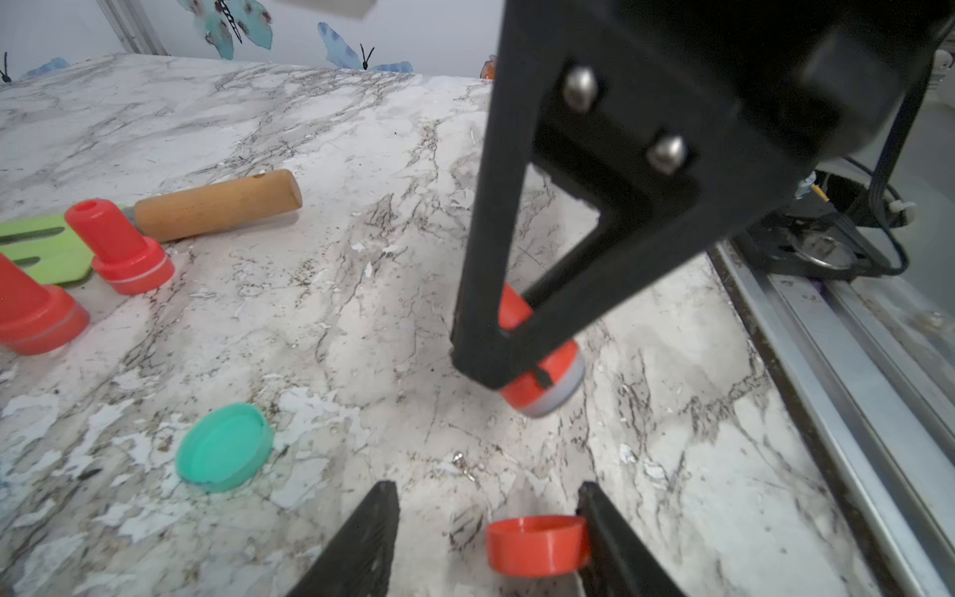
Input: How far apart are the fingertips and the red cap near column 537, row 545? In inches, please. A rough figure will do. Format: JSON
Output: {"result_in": 1}
